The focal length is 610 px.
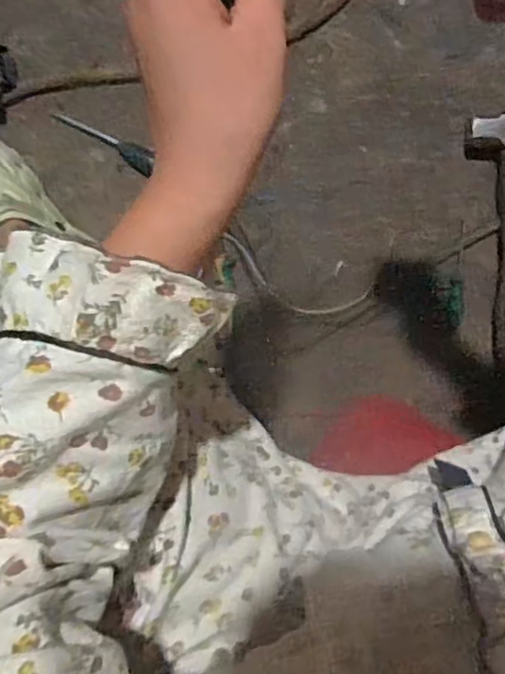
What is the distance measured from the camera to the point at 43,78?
0.771m

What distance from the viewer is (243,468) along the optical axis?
1.540 ft

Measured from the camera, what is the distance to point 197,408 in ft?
1.531

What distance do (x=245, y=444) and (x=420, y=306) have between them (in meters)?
0.361

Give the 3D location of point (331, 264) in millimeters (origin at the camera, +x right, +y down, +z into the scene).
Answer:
(106, -95, 783)

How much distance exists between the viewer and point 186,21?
0.247 meters

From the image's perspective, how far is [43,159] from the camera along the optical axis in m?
0.809

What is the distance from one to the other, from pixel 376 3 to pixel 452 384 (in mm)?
484

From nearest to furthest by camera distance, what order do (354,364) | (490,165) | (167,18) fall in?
(167,18), (490,165), (354,364)

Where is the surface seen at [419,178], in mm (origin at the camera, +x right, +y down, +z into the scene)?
(206, -195, 714)

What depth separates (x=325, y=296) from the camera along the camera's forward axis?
0.794m

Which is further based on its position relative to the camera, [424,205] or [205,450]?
[424,205]

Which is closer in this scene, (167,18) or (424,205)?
(167,18)

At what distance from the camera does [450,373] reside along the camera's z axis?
2.469 feet

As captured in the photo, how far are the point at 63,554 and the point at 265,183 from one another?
1.805 feet

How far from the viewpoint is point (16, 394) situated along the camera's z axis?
0.283 meters

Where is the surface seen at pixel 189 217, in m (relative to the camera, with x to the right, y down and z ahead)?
(-0.025, -0.052, 0.268)

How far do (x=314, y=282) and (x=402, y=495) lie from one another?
0.355 m

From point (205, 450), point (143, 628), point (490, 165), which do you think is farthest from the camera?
point (490, 165)

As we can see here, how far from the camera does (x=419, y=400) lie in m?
0.768

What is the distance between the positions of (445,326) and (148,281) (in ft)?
1.823

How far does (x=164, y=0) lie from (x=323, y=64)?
537 millimetres

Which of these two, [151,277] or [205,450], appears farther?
[205,450]
